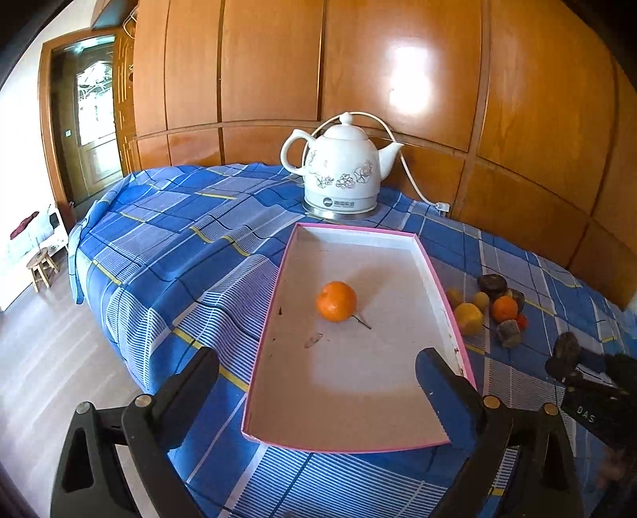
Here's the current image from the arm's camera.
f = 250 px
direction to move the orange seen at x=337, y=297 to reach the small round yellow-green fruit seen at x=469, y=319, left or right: right
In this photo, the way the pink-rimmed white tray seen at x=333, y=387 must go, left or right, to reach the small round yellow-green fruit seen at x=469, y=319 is right.
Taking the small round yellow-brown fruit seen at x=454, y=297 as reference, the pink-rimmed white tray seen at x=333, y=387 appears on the left side in the photo.
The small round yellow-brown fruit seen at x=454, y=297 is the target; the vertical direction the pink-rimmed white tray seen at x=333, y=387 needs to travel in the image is up.
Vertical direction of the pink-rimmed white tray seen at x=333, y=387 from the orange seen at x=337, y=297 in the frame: down
